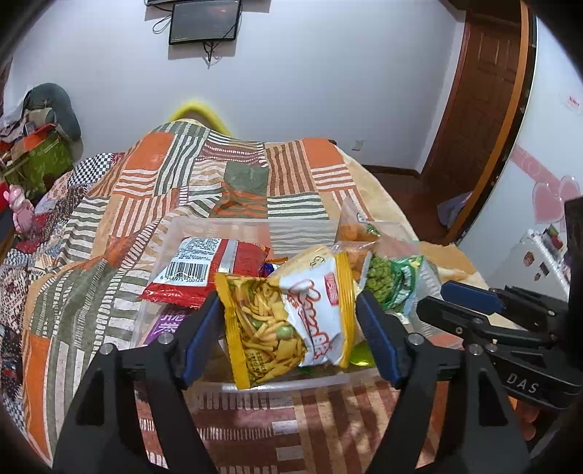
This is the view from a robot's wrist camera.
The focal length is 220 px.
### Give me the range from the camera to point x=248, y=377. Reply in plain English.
It's about 10cm away.

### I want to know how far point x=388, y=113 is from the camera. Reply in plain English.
Estimated at 155cm.

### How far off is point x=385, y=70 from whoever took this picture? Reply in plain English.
Around 126cm.

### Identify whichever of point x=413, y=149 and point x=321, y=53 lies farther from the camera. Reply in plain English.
Point x=413, y=149 is further away.

